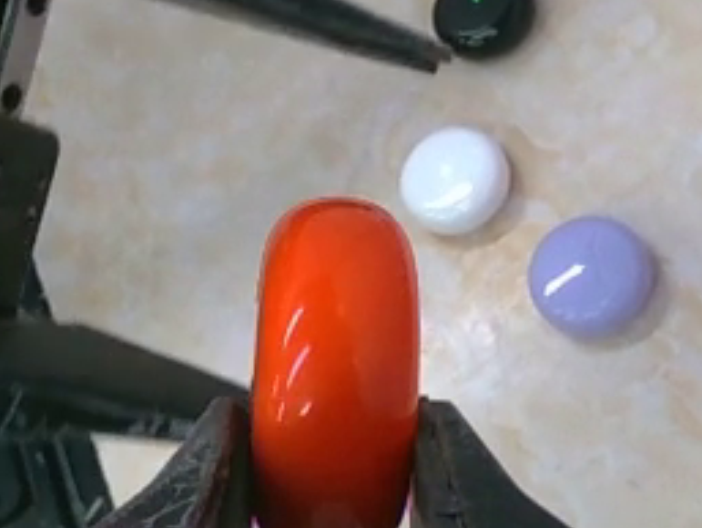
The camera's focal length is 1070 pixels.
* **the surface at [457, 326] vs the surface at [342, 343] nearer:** The surface at [342, 343].
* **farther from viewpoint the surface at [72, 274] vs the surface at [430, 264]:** The surface at [72, 274].
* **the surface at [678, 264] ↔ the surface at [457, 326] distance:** 3.8 in.
